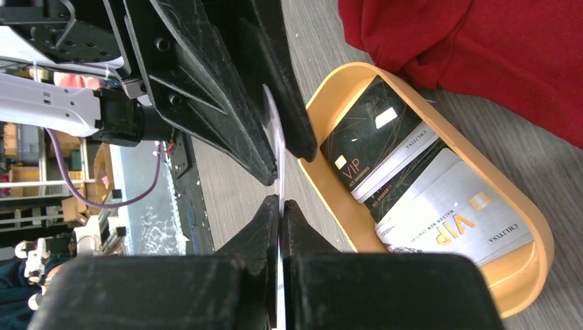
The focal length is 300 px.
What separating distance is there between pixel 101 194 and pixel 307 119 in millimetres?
3571

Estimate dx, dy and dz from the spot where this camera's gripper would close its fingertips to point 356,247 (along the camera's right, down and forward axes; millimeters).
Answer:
(53, 40, 70)

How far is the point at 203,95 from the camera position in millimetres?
139

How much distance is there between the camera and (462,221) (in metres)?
0.190

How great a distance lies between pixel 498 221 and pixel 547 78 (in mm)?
85

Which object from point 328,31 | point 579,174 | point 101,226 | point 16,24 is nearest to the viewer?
point 579,174

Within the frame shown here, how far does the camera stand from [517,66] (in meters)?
0.171

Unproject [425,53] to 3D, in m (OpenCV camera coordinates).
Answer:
(0.095, -0.080, 0.205)

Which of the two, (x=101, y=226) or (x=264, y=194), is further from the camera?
(x=101, y=226)

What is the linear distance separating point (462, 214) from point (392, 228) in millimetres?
51

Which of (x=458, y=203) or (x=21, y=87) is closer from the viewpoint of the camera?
(x=458, y=203)

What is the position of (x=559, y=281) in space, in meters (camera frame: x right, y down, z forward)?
(0.154, 0.064, 0.167)

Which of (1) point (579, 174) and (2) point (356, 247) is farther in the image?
(2) point (356, 247)

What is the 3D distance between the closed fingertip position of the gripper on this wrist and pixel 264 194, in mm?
224

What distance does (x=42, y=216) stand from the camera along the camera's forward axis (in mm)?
3876

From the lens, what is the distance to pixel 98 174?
10.219ft

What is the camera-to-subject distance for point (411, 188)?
21.7 centimetres

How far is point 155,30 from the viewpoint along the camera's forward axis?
0.132 metres

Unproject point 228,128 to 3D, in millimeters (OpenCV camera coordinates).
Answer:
(-28, -19, 141)

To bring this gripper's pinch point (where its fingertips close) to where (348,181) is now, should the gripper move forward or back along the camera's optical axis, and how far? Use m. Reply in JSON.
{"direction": "forward", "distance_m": 0.105}

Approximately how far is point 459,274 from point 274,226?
7.5 centimetres

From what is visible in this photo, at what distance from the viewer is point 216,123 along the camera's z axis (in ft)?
0.488

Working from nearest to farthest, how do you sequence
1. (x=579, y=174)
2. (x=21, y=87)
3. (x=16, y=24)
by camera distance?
(x=579, y=174) < (x=16, y=24) < (x=21, y=87)

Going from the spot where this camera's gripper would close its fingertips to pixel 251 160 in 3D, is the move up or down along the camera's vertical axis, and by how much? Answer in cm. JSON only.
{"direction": "up", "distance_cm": 2.2}

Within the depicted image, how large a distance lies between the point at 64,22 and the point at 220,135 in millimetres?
147

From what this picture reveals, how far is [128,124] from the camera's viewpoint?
0.472m

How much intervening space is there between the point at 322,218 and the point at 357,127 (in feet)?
0.332
